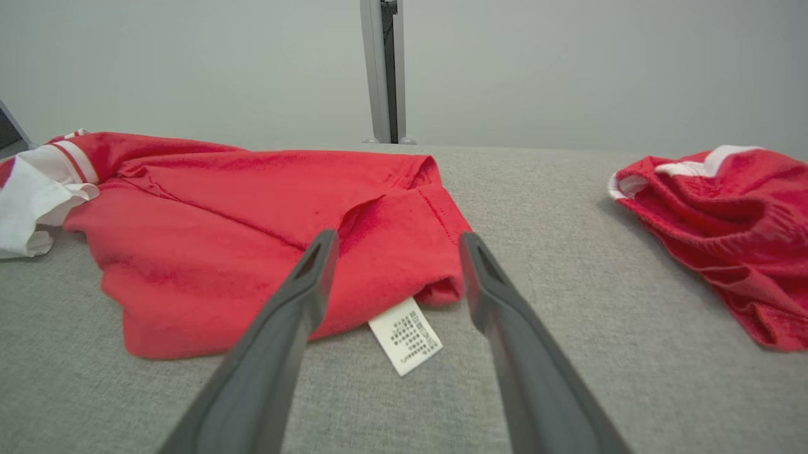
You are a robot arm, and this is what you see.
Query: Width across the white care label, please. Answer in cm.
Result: 2.5 centimeters
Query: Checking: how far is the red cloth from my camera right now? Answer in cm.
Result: 20.6 centimeters
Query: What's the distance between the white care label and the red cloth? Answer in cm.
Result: 13.1 centimeters
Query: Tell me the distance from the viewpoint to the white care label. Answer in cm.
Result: 15.0 centimeters
